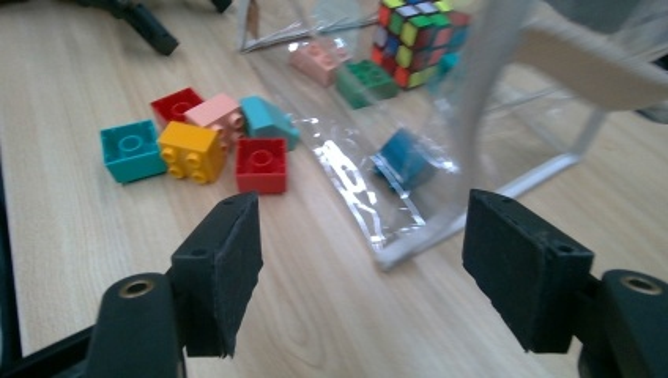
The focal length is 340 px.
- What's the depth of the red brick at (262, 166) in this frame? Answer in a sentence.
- I'd say 21.5 cm.
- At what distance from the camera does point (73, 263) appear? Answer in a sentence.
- Point (73, 263) sits about 18.9 cm away.
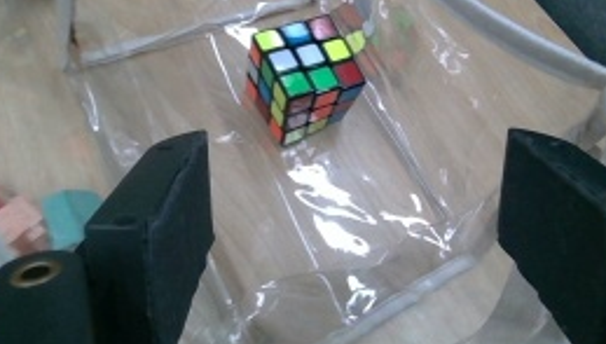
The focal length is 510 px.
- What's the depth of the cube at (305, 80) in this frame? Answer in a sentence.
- I'd say 30.6 cm.
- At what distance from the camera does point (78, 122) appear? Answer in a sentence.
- Point (78, 122) sits about 33.1 cm away.
